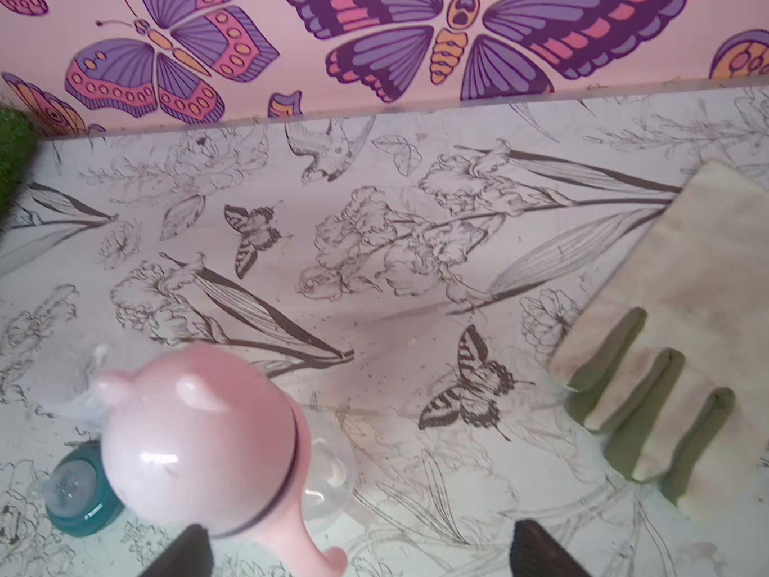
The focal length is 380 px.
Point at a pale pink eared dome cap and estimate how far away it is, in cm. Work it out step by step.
Pixel: (203, 443)
Endpoints: (171, 353), (226, 531)
Size in the image = √((226 − 171)² + (531 − 353)²) = 186 px
Real size ≈ 7.0 cm
Distance = focal length × real size / size in the image = 380 × 7.0 / 186 = 14.3 cm
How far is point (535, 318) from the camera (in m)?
0.311
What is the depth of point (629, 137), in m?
0.364
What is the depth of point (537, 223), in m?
0.346
